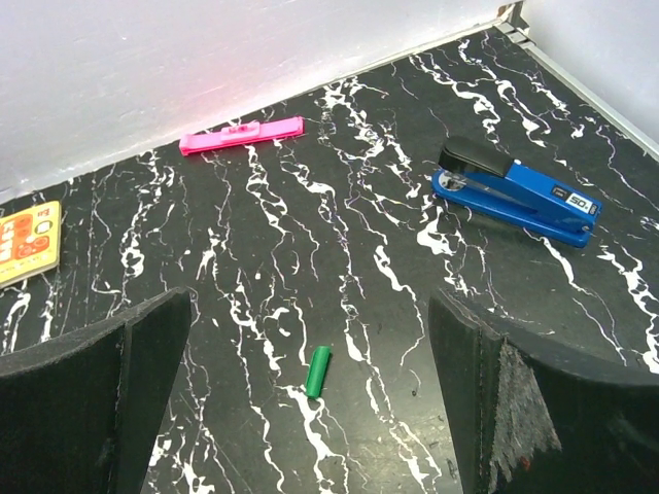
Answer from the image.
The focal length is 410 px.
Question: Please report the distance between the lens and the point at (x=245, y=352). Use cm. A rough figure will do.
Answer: 36

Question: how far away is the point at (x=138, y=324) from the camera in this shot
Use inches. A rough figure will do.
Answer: 4

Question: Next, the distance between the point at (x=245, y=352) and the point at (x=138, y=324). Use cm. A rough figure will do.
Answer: 26

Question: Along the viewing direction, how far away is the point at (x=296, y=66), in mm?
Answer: 543

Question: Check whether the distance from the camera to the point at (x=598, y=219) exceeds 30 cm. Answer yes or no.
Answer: Yes

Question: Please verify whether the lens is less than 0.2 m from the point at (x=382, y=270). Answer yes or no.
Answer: No

